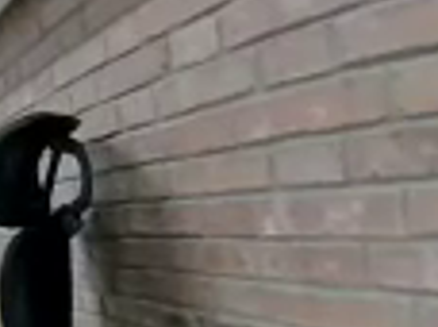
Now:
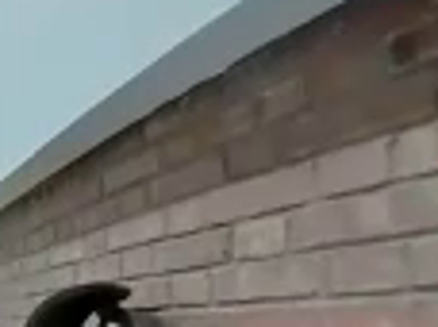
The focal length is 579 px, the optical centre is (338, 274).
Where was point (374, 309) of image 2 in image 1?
[307, 94]
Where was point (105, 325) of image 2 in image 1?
[60, 157]
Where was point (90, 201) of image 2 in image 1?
[32, 42]
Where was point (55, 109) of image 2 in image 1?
out of view
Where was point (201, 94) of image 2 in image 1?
out of view
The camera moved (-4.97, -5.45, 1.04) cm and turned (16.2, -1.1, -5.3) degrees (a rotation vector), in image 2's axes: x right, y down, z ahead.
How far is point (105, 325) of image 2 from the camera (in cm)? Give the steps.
Match in image 1: (60, 157)
Lens distortion: too large to triangulate
Depth by eye ≈ 85.7 cm
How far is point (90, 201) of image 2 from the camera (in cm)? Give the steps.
Match in image 1: (32, 42)
Lens distortion: too large to triangulate
Depth by eye ≈ 111.3 cm
